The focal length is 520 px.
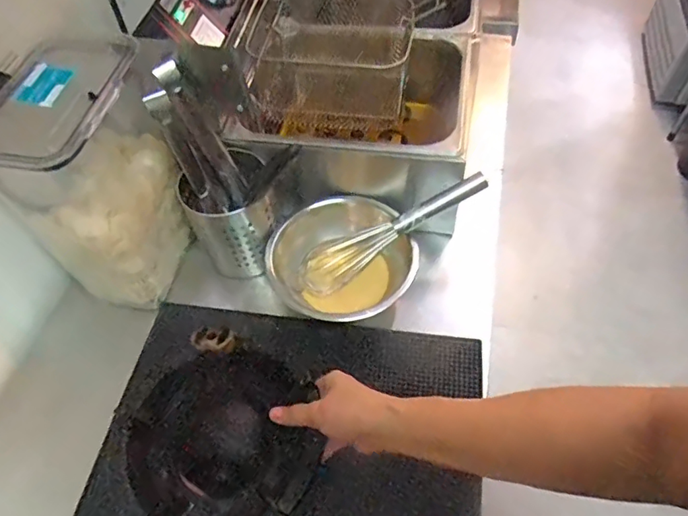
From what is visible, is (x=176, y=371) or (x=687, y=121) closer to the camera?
(x=176, y=371)

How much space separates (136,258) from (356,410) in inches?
14.37

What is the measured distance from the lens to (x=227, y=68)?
62.7 cm

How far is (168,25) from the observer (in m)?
0.646

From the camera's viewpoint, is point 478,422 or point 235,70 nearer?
point 478,422

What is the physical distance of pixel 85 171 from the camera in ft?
2.230

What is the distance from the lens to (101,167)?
0.680 meters

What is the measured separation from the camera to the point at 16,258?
0.645 meters

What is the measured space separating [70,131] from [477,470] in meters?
0.495

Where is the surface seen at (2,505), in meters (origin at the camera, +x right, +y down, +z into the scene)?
(-0.400, 0.290, 0.605)

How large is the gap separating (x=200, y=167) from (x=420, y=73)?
0.410 m

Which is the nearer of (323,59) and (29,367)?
(29,367)

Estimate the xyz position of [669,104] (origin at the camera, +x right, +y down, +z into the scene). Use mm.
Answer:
(1343, -633, 2129)

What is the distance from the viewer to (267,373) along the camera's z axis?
0.567 metres

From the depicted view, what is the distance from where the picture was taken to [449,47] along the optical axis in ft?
2.593

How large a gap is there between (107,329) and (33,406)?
0.439ft

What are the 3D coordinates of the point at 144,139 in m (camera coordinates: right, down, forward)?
(-0.261, -0.156, 0.678)

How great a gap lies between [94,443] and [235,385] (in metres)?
0.290

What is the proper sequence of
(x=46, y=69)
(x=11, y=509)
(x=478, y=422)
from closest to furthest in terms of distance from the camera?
(x=478, y=422) < (x=46, y=69) < (x=11, y=509)

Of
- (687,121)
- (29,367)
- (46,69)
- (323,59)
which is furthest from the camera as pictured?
(687,121)

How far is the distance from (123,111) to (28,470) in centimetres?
47.3

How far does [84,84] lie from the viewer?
20.93 inches

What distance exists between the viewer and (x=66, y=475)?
0.671 m
